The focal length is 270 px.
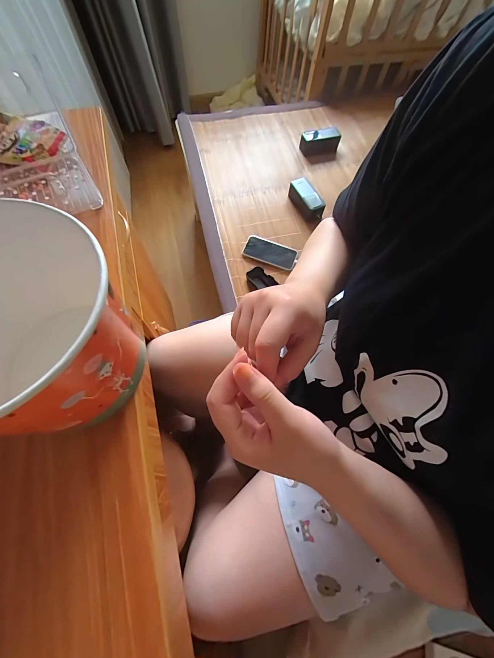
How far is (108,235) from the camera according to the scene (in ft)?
1.191

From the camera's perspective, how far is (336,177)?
916 mm

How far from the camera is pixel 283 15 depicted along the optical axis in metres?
1.233

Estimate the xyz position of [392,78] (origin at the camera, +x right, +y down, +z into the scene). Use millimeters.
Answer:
(622, -1071, 1165)

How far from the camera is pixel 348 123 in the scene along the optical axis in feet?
3.148

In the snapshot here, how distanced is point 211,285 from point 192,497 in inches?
35.79

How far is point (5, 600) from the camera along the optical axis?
20.7 cm

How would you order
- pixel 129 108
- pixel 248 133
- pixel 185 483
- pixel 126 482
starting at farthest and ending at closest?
pixel 129 108 > pixel 248 133 > pixel 185 483 > pixel 126 482

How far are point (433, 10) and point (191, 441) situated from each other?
1.759 m

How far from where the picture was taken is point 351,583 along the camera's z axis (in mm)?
367

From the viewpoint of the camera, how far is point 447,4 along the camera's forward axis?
1.017 m

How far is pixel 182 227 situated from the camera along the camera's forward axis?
55.87 inches

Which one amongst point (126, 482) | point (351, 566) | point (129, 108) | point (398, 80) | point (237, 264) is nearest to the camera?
point (126, 482)

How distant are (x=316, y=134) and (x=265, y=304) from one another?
0.980 m

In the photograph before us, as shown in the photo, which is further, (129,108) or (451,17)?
(129,108)

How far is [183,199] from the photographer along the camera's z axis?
4.804 ft

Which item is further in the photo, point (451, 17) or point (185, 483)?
point (451, 17)

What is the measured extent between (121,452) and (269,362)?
0.162 metres

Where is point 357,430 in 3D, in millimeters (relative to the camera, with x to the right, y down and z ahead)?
(139, 127, 342)

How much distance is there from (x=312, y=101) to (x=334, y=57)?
0.490 ft

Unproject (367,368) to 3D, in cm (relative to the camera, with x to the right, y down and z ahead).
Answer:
(13.7, 4.5, 31.2)

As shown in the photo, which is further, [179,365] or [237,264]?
[237,264]

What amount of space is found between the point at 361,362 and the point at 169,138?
1849mm
